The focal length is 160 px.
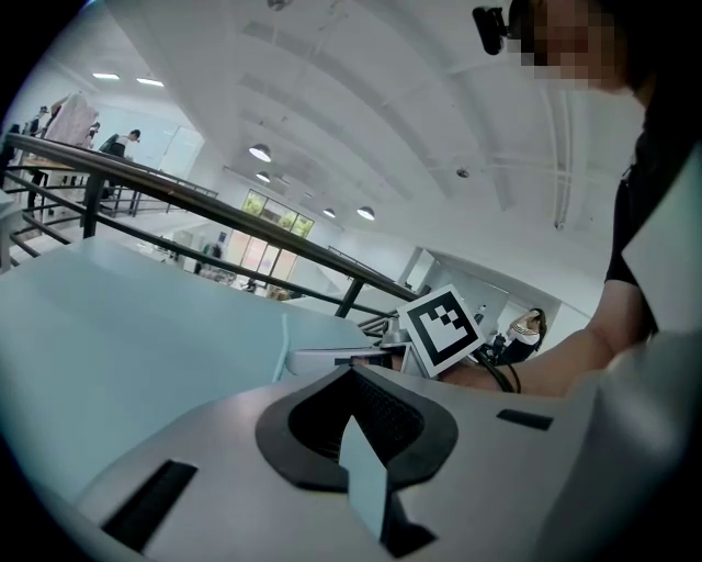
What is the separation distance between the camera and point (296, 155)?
463.7cm

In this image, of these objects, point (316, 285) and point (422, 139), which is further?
point (316, 285)

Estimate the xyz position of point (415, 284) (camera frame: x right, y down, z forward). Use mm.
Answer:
(2303, 106, 5673)

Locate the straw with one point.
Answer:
[285,330]

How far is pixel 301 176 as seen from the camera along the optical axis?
582.2cm

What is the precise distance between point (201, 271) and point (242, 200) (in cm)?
391.5

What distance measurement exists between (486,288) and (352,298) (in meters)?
5.37

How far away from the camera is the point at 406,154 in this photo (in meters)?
3.15

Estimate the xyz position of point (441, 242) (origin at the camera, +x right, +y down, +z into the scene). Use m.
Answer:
(2.461, -1.081, 4.092)

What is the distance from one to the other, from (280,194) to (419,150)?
569.2 centimetres

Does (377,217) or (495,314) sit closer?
(495,314)

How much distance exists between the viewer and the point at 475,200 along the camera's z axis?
3.30 metres

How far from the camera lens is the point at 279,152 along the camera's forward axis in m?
4.68

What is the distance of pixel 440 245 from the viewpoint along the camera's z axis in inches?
161.49

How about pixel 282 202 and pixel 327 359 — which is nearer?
pixel 327 359

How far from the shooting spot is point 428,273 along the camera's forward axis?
5.54 metres

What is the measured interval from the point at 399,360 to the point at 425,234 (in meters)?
5.10

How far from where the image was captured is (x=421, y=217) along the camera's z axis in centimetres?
473.2
